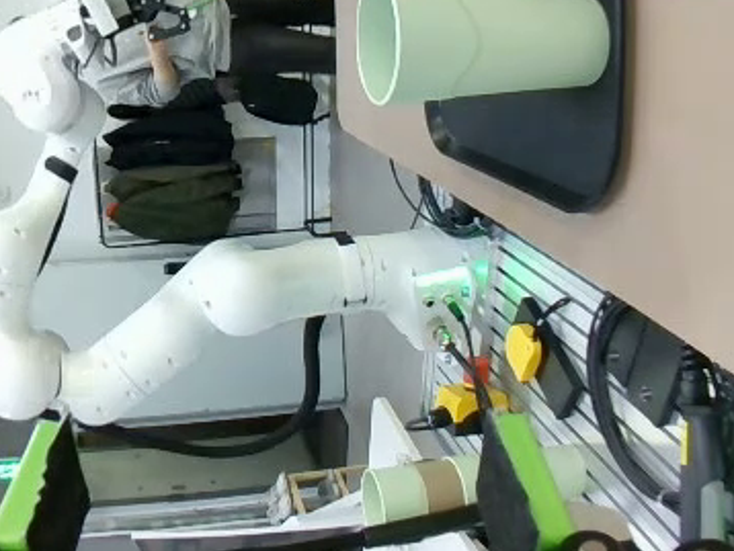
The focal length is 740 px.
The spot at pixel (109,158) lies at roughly 4.00 m from the camera.
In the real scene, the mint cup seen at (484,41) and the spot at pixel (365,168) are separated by 3.59 m, point to point.
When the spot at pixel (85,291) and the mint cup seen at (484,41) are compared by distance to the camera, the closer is the mint cup seen at (484,41).
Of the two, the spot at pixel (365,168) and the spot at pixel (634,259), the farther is the spot at pixel (365,168).
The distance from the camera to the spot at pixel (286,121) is 4.21 m.
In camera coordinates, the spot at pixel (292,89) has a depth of 4.19 m.
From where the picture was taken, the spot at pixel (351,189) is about 4.33 m away.
